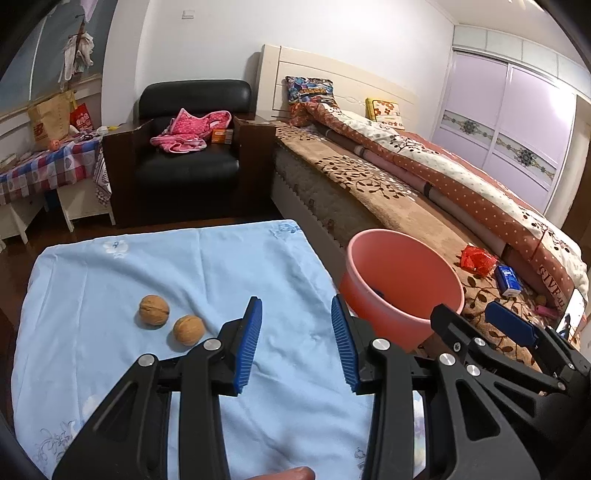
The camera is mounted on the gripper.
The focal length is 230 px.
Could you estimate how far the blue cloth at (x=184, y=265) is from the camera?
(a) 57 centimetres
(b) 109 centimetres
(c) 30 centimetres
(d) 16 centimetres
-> c
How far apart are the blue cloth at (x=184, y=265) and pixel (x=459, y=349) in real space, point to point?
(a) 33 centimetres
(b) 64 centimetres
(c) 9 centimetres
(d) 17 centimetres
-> a
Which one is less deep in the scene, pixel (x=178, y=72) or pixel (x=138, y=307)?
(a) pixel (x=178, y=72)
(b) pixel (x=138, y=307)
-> b
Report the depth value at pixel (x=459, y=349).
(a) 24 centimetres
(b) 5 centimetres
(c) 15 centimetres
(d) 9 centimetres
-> d
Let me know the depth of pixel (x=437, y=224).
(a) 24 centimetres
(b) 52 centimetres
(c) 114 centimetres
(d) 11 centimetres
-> b
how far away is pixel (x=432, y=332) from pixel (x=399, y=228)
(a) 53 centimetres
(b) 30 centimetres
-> b
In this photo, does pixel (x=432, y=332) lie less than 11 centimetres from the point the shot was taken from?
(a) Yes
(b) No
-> b
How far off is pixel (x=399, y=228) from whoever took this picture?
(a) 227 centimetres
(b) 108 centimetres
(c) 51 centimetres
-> c
